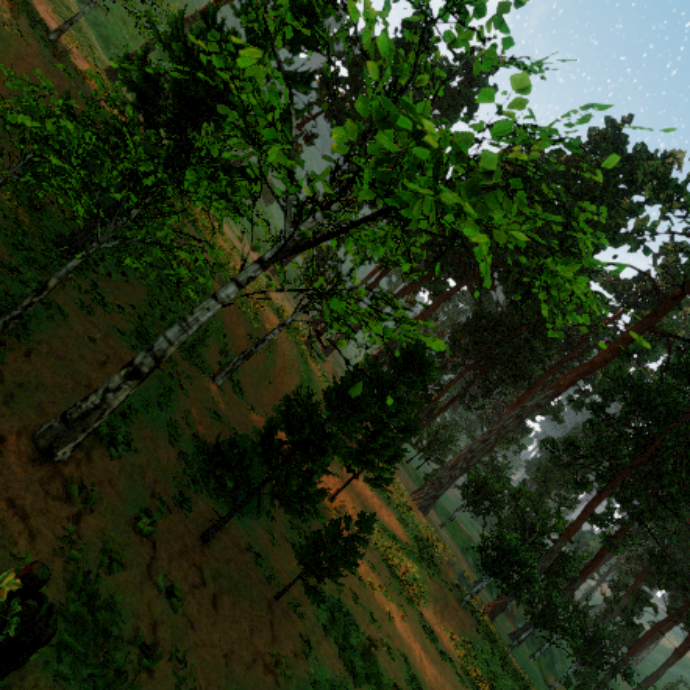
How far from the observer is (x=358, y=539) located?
15.0 metres

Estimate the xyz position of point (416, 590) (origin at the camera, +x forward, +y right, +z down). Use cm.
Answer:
(2785, 388, 1317)

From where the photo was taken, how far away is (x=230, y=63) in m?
12.3

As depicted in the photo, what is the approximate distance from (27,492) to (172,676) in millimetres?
4432

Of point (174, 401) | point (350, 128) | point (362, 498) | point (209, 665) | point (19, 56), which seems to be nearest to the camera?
point (350, 128)

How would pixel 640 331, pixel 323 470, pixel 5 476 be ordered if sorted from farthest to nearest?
1. pixel 640 331
2. pixel 323 470
3. pixel 5 476

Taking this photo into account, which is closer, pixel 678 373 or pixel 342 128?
pixel 342 128

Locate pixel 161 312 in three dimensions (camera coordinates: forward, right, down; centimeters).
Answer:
(2236, -813, -150)

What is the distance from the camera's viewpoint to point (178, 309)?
2386 cm

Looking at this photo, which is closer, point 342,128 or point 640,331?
point 342,128

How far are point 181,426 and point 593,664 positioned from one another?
41.2 metres

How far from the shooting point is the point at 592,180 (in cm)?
4306

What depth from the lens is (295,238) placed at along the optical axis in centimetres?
1079

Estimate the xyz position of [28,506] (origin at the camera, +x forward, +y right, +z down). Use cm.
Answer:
(941, -572, 289)

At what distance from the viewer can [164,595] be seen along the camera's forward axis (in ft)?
37.2

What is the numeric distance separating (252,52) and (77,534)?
30.4ft

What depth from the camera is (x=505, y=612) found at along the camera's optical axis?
51505 millimetres

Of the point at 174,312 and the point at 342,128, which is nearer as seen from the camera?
the point at 342,128

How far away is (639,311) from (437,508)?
31.6 meters

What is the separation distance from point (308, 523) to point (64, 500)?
41.8 feet

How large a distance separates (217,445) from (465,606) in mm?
24668

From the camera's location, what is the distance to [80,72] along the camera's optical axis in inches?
1012

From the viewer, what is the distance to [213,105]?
18.7m
